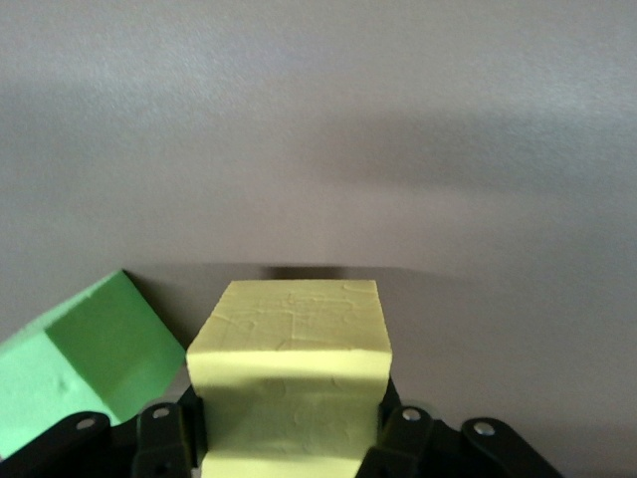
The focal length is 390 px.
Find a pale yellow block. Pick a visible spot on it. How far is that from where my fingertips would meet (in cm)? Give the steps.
Where the fingertips would meet: at (297, 389), depth ≈ 16.4 cm
Pale yellow block: at (291, 356), depth ≈ 11.4 cm
Forward = object depth - fingertip depth = 11.4 - 16.4 = -5.0 cm
Right of the fingertips ≈ 0.1 cm
Down from the fingertips ≈ -2.9 cm
Distance = sqrt(forward^2 + right^2 + down^2) = sqrt((-5.0)^2 + 0.1^2 + (-2.9)^2) = 5.8 cm
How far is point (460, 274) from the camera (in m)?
0.195
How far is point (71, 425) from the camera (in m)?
0.103
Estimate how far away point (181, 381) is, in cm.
22.3
